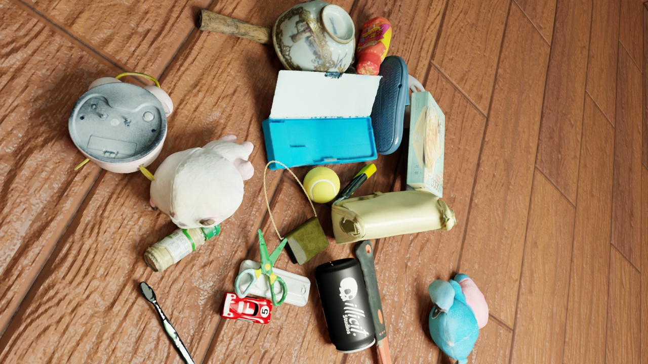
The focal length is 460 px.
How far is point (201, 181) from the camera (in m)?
0.620
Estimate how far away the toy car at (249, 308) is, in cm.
71.9
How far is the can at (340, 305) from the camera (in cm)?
80.2
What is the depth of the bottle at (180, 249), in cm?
66.9
